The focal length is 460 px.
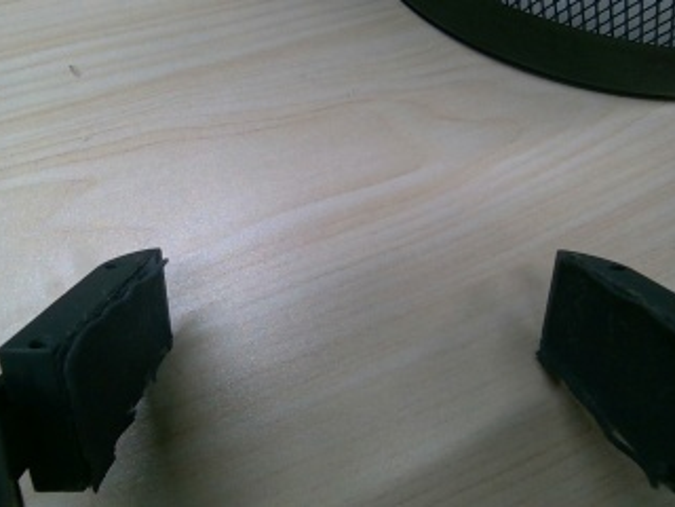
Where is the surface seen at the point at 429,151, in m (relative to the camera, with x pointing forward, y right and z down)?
(0.131, 0.026, -0.029)

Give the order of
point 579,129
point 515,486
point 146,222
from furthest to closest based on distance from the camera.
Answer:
point 579,129, point 146,222, point 515,486

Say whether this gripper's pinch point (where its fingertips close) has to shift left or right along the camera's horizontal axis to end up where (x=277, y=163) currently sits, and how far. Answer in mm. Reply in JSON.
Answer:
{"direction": "left", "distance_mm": 22}

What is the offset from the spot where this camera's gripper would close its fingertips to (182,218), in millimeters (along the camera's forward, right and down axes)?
(2, -45, -17)

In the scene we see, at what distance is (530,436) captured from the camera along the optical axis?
0.315 feet

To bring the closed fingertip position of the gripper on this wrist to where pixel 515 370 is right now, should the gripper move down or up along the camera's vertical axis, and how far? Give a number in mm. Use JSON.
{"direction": "down", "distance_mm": 18}

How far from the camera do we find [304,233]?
0.12 m

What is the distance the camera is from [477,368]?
0.10 metres

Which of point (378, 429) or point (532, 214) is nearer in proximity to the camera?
point (378, 429)

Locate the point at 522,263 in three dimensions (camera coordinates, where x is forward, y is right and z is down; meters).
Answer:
(0.115, 0.046, 0.002)

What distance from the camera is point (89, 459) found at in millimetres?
62

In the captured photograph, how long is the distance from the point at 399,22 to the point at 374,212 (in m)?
0.08

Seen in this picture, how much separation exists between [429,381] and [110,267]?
0.07 m

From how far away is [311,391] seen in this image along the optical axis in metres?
0.10

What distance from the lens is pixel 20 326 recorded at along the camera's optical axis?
101mm

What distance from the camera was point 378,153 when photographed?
12.9cm

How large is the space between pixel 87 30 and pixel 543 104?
0.488 feet

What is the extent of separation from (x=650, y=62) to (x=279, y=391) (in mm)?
136

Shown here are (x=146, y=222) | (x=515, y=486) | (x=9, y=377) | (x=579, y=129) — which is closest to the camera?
(x=9, y=377)

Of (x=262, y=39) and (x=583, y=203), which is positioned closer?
(x=583, y=203)

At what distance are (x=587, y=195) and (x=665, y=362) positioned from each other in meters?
0.07

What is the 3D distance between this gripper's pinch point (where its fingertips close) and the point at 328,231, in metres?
0.01

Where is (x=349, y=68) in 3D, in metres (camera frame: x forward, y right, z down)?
(0.145, 0.004, -0.058)

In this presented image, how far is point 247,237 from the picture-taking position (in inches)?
4.52

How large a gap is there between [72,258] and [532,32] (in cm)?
14.1

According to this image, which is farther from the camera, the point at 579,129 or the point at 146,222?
the point at 579,129

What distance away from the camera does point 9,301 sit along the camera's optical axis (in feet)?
0.34
